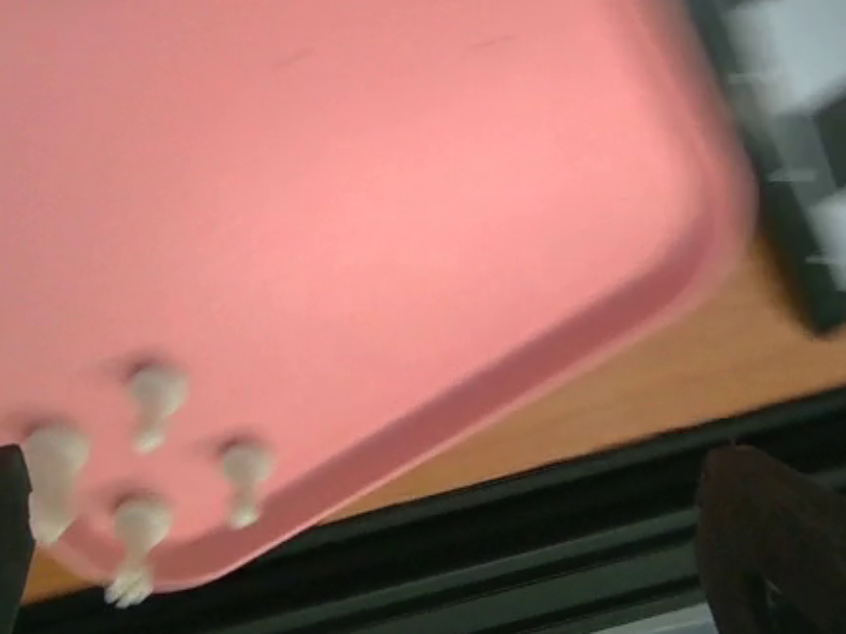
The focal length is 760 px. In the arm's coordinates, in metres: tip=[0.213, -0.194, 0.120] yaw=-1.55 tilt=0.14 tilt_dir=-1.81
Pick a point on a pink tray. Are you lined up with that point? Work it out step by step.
Pink tray: pixel (278, 78)
Going straight down, the gripper lands at: (305, 167)
Gap right in the image ≈ -0.006 m
Gap up in the image ≈ 0.023 m
Image right, in the arm's axes = (cos(yaw), sin(yaw)) = (cos(-1.55), sin(-1.55)) = (0.021, -1.000)
Image up, in the arm's axes = (-sin(yaw), cos(yaw)) = (1.000, 0.021)
Move = gap right × image right + gap up × image up = -0.006 × (0.021, -1.000) + 0.023 × (1.000, 0.021) = (0.023, 0.006) m
New position = tip + move = (0.213, -0.194) + (0.023, 0.006) = (0.236, -0.188) m
Length of the move = √(0.023² + 0.006²) = 0.024 m
Lined up (within 0.02 m)? 0.024 ≥ 0.02, so no
